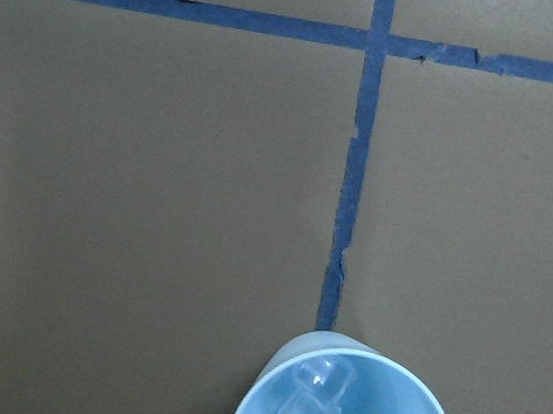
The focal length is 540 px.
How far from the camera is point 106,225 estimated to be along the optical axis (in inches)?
10.42

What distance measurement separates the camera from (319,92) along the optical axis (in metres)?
0.264

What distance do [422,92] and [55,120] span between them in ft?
0.583

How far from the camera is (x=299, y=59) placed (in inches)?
10.41

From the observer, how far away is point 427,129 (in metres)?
0.262

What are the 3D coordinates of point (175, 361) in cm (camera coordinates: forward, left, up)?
(26.2, 4.9, -7.5)

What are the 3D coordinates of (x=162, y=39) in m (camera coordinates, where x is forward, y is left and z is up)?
(0.266, 0.055, 0.081)

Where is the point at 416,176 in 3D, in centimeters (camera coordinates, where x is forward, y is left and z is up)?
(26.2, -6.7, 1.5)

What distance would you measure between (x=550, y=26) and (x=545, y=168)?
6.8 cm

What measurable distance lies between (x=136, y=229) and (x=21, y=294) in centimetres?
6.5

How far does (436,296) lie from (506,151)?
0.077 meters

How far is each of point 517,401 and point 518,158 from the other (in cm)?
11.7

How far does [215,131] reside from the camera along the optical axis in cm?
26.5

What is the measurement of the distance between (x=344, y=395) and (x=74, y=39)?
8.47 inches

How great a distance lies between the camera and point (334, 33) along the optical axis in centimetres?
26.4

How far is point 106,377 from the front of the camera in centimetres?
26.2

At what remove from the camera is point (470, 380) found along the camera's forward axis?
0.258 m

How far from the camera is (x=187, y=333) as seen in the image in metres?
0.262
